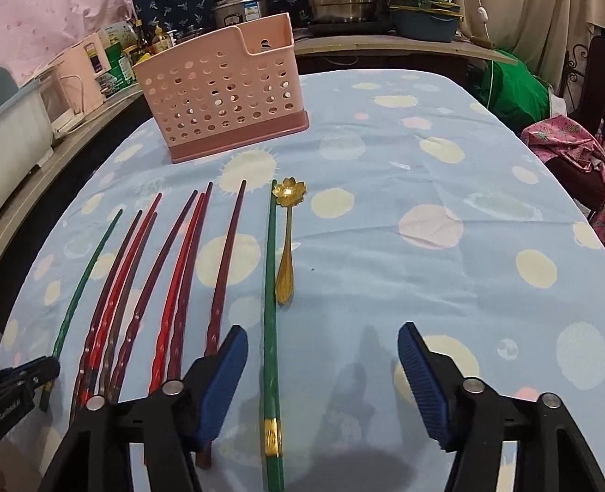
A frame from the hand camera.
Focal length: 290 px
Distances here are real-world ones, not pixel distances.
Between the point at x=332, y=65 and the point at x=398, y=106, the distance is 51.2 centimeters.
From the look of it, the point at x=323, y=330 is 15.7 centimeters from the camera.
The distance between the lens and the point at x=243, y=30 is 27.0 centimeters.
